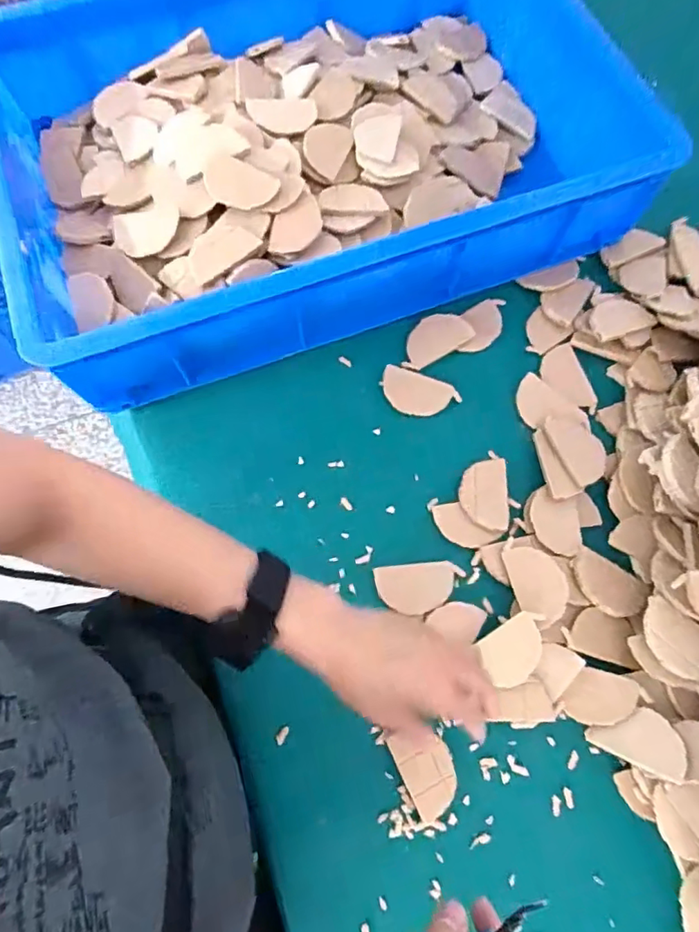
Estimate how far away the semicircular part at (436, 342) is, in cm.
55.9
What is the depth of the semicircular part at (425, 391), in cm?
54.5
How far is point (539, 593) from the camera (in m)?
0.468
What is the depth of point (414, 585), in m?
0.482
